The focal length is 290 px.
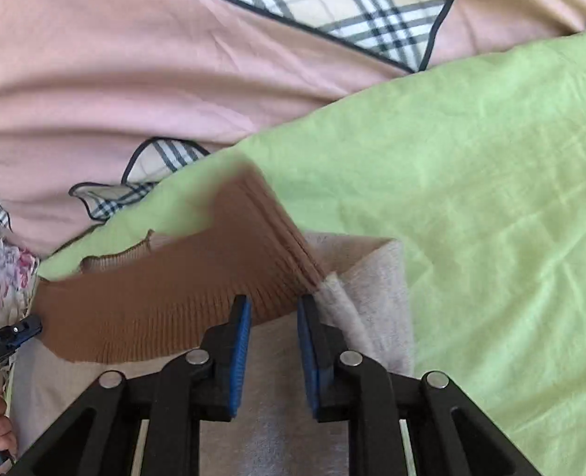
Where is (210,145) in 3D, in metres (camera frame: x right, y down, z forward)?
(-0.073, -0.082, 0.238)

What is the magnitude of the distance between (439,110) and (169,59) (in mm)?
190

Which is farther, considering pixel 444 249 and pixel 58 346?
pixel 58 346

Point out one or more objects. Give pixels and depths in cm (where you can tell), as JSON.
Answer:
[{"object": "green sheet", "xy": [509, 202], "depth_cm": 12.6}, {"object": "brown band", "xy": [163, 310]}]

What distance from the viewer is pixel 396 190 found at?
0.542 ft

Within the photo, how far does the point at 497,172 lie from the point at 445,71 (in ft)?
0.284

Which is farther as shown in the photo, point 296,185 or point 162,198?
point 162,198

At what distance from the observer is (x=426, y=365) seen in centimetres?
11.9

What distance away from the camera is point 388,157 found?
0.171 meters

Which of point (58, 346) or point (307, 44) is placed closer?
point (307, 44)

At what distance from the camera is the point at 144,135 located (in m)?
0.220

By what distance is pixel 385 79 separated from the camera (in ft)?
0.610

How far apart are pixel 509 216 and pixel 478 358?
2.97 inches

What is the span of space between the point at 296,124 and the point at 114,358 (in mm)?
224

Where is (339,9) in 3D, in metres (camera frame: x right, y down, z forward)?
(0.035, -0.153, 0.147)

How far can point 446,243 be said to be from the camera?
0.139 metres

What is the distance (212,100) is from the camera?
0.205 metres

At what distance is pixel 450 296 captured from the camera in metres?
0.127
